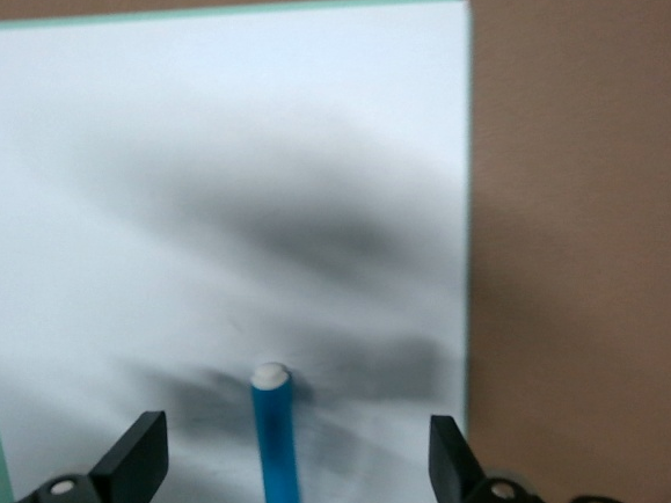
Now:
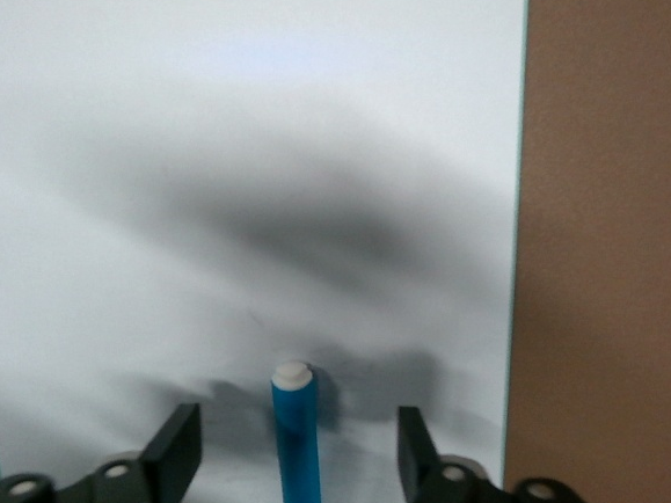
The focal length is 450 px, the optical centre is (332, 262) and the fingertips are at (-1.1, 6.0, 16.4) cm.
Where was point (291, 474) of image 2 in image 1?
[271, 468]
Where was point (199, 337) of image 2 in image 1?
[190, 329]
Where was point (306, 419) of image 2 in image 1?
[282, 418]
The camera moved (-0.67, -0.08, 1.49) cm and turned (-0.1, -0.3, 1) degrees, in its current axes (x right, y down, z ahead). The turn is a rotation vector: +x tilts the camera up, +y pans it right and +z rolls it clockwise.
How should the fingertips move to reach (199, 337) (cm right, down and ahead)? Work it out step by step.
Match in image 1: (190, 329)
Lens distortion: small
With the camera's turn undone = (190, 329) rotated by (0.1, 0.3, -1) degrees = (194, 331)
Shift in y = 331 - 337 = -6 px, too small to triangulate
Depth by eye ≈ 17.3 cm
Right of the camera = (x - centre x) · depth / focal length = (199 - 332) · 17.3 / 450 = -5.1 cm
Down from the camera = (y - centre y) · depth / focal length = (337 - 262) · 17.3 / 450 = 2.9 cm
From the fingertips = (right, down, depth) - fingertips = (-5.1, 2.9, 17.3) - (-1.1, 6.0, 16.4) = (-4.0, -3.1, 0.9) cm
Would the fingertips close on that exact spot? no
